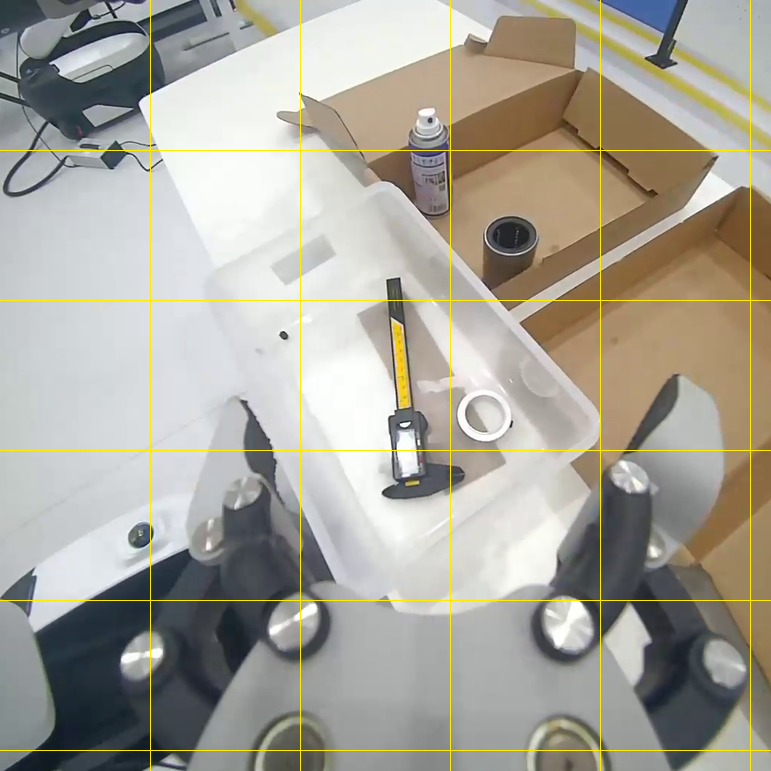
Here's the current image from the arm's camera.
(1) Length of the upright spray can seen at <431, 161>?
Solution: 11.2 cm
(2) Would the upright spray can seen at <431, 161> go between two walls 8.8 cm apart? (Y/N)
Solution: Y
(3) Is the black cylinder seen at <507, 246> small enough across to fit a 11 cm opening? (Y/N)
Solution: Y
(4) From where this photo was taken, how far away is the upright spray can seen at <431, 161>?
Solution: 37.0 cm
